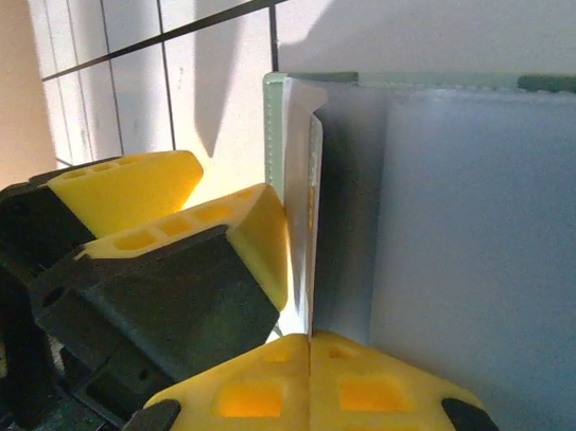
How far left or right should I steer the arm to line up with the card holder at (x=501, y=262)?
Right by 1.6 inches

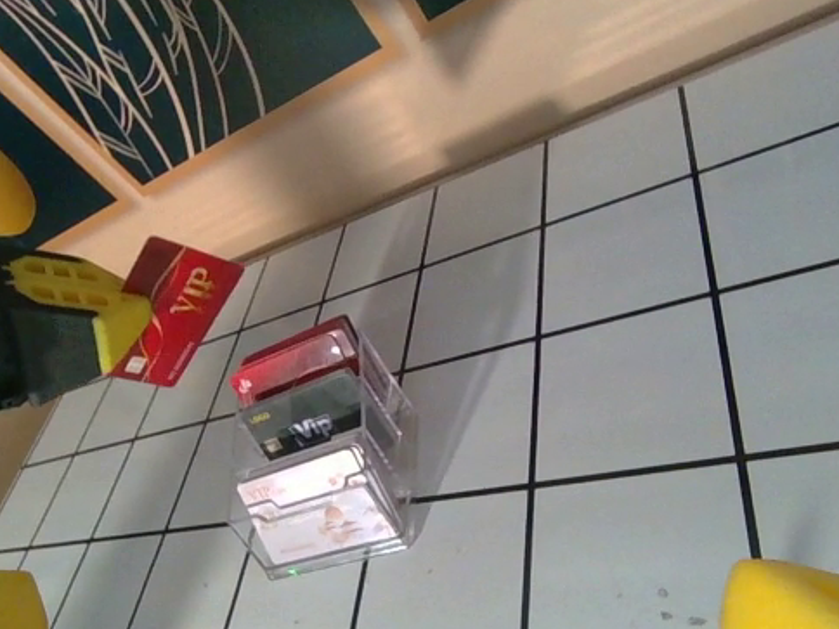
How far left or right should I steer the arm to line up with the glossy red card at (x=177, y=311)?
Left by 3.8 inches

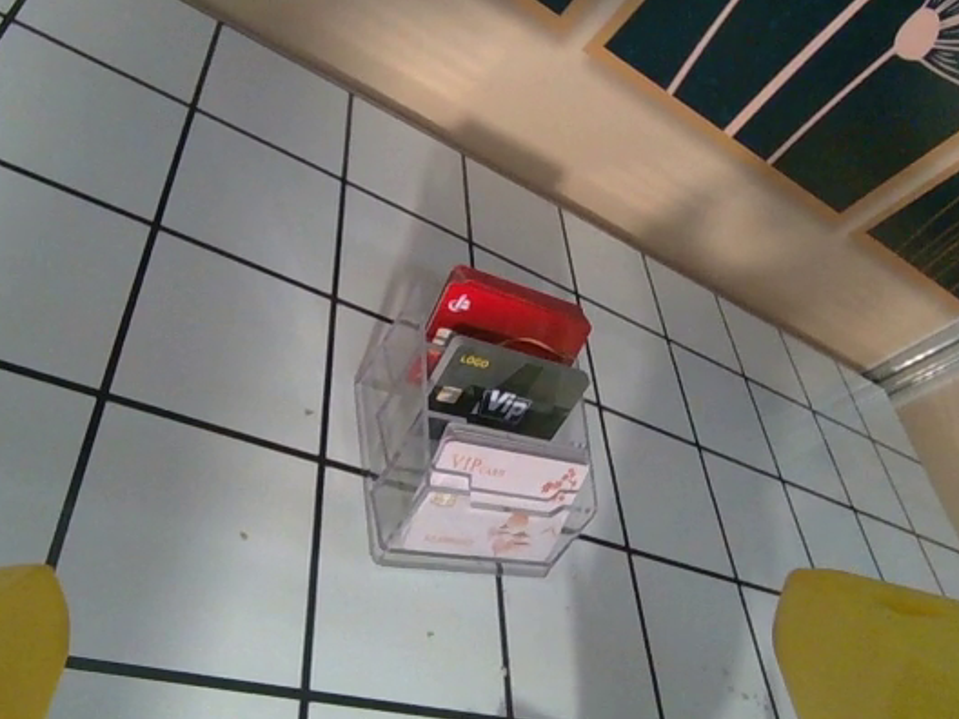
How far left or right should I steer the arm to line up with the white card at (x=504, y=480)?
Right by 1.6 inches

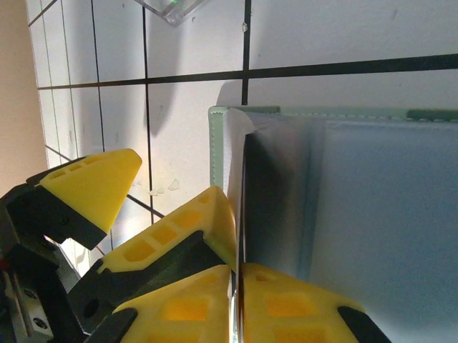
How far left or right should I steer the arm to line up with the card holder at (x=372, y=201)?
Right by 1.8 inches

